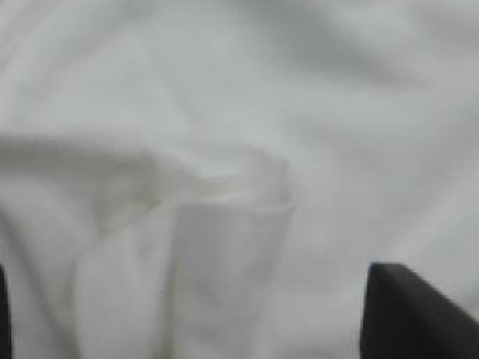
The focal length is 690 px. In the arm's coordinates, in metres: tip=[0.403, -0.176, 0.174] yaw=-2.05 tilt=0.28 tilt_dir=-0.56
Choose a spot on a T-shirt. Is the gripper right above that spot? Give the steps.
T-shirt: at (204, 208)
Going straight down, the gripper lands at: (183, 216)
Error right in the image ≈ 0.006 m
Error up in the image ≈ 0.003 m
Image right, in the arm's axes = (cos(yaw), sin(yaw)) = (cos(-2.05), sin(-2.05)) = (-0.461, -0.887)
Image up, in the arm's axes = (-sin(yaw), cos(yaw)) = (0.887, -0.461)
Move = error right * image right + error up * image up = 0.006 * (-0.461, -0.887) + 0.003 * (0.887, -0.461) = (0.000, -0.007) m
New position = tip + move = (0.403, -0.176) + (0.000, -0.007) = (0.403, -0.183) m
Length of the move = sqrt(0.000^2 + (-0.007)^2) = 0.007 m
Lined up (within 0.02 m)? 0.007 < 0.02, so yes
